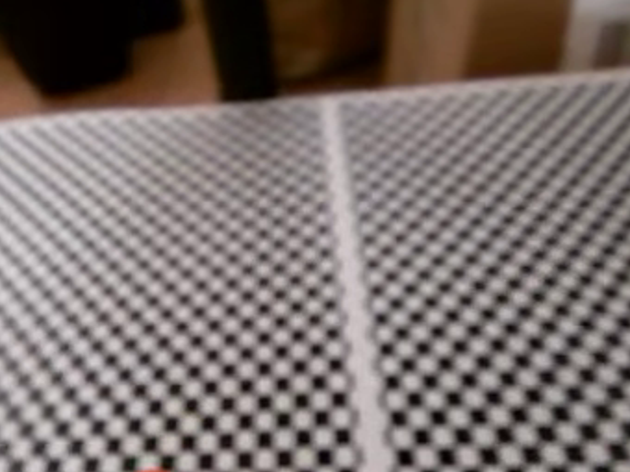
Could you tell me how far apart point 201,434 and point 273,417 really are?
Approximately 0.025 meters.
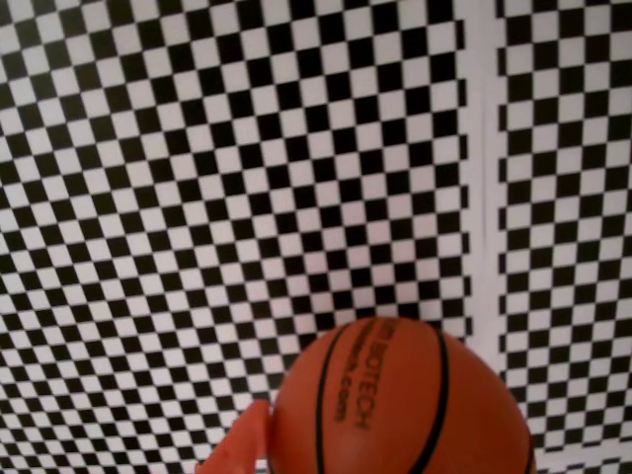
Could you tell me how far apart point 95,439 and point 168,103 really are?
Approximately 0.135 meters.
